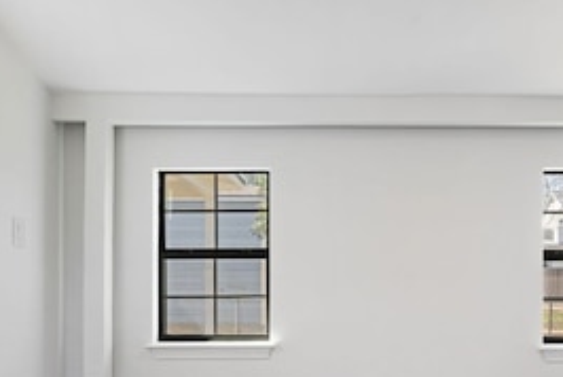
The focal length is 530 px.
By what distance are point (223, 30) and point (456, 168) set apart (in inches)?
52.2

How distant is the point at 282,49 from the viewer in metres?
2.40

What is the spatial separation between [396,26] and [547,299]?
163cm

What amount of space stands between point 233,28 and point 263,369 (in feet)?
5.34

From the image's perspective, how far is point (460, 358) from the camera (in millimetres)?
2554

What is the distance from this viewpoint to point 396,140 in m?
2.77

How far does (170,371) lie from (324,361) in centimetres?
81

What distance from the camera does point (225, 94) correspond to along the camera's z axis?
2.74 metres

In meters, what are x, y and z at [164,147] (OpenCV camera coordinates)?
(-0.60, -0.19, 2.86)

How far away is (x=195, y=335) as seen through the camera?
9.28 feet

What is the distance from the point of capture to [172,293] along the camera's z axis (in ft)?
9.46

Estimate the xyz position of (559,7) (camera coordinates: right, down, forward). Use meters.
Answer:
(1.08, -0.67, 2.07)

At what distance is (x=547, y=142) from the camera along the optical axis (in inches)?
106

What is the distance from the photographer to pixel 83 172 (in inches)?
114

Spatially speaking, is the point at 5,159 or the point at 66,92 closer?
the point at 5,159

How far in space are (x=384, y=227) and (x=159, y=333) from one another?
1.34 m

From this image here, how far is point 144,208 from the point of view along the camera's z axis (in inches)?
112

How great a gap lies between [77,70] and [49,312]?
117 cm

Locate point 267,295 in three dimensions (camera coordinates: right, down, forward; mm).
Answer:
(-65, 591, 2780)
